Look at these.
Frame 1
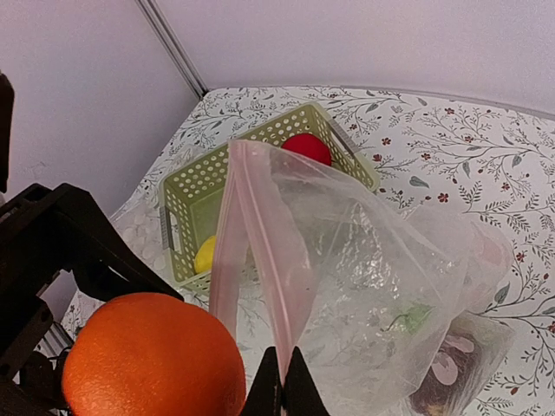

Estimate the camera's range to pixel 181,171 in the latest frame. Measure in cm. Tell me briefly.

About 47.0 centimetres from the camera.

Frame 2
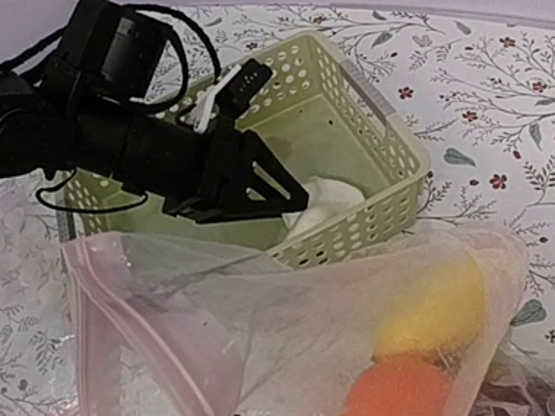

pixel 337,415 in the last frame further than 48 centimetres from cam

No.

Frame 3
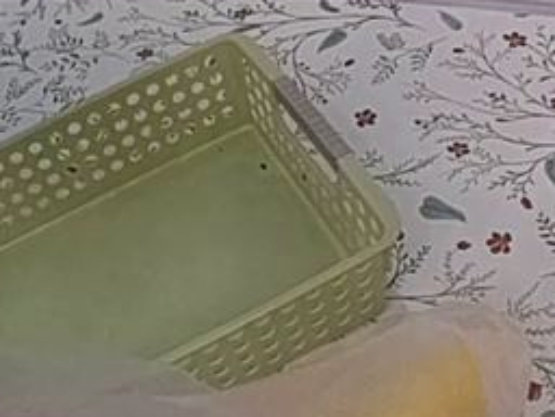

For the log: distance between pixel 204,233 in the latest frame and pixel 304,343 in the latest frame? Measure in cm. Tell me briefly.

It's about 12.1 centimetres.

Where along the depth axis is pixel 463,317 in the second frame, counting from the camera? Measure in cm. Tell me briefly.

Roughly 29.7 centimetres.

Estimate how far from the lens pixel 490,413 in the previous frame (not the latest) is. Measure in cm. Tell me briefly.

Looks like 31.0 centimetres.

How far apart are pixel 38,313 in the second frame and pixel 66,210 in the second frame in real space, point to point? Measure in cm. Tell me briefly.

Somewhere around 11.8 centimetres.

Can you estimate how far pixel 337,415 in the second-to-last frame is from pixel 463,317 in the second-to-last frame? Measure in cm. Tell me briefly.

That's roughly 10.0 centimetres.

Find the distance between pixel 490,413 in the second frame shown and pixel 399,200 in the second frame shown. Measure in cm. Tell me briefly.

It's about 17.3 centimetres.

